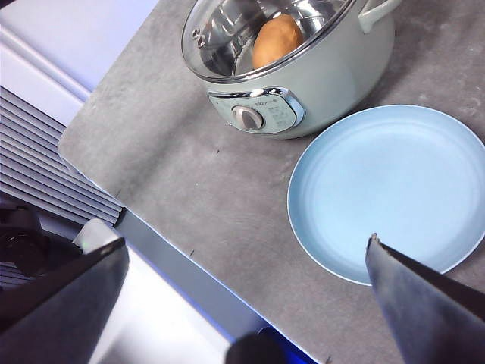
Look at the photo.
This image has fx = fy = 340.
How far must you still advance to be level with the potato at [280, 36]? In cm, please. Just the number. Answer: 32.4
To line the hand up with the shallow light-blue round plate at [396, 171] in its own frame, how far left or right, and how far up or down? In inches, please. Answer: 6.3 right and 2.0 down
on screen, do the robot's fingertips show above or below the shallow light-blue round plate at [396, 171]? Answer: Below.
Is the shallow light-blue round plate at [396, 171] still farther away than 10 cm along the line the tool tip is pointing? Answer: Yes.
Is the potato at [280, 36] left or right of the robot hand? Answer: right
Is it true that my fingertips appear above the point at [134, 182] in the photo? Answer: No.
